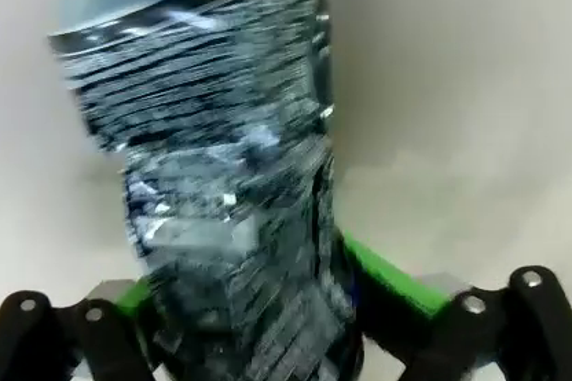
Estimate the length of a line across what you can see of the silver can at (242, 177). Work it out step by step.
Real size ~ 4.4 cm
Edge pixels: (126, 221), (330, 145)
Size in pixels = sqrt((330 - 126)**2 + (221 - 145)**2) = 218 px
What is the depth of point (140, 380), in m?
0.09
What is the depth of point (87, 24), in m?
0.08
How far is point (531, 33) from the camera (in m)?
0.12
